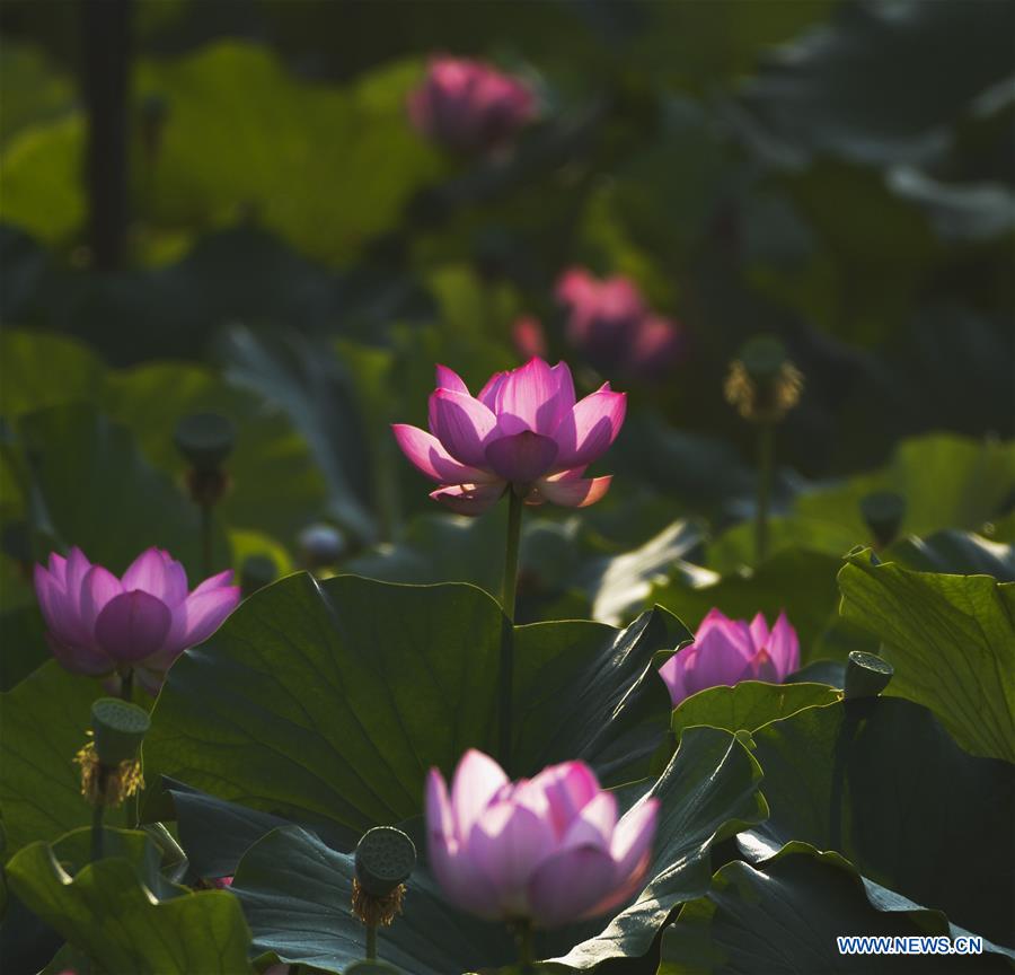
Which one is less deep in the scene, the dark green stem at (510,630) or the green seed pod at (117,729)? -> the green seed pod
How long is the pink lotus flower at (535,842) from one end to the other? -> around 0.5 feet
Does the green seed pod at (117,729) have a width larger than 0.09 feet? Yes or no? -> yes
